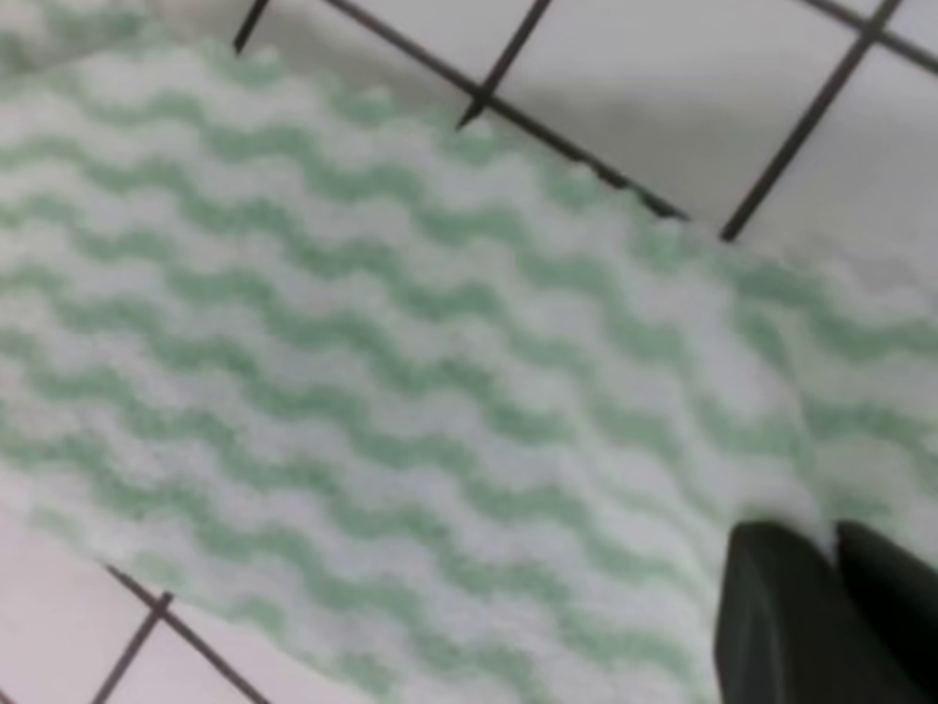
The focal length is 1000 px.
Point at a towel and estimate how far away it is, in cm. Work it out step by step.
Position in the image: (331, 361)
Endpoints: (292, 652), (490, 130)
Size in the image = √((490 - 292)² + (652 - 130)²) = 558 px
Actual size ≈ 9.6 cm
Distance = focal length · actual size / size in the image = 1000 · 9.6 / 558 = 17.2 cm
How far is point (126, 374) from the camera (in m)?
0.18
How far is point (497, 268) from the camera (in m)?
0.17
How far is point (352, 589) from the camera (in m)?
0.17
